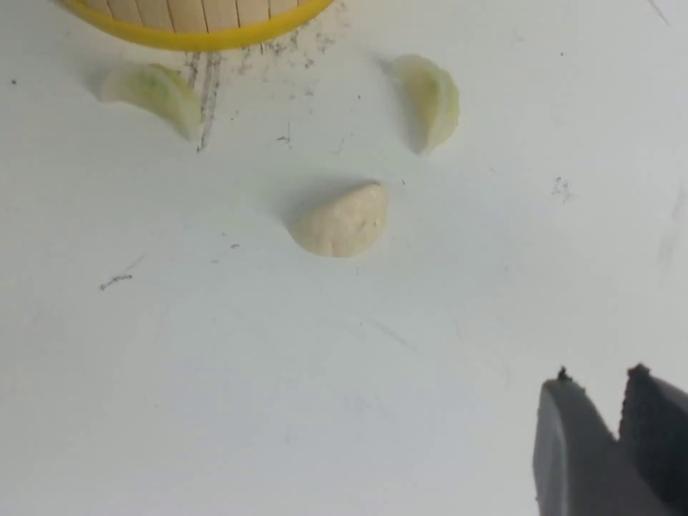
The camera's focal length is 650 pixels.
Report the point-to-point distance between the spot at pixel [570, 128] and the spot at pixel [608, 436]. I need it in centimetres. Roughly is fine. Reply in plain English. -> Roughly 33 cm.
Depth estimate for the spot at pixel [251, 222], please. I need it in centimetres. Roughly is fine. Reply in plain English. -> 36 cm, roughly.
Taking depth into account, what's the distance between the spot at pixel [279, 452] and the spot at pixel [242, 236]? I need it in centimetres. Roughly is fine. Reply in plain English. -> 12 cm or so.
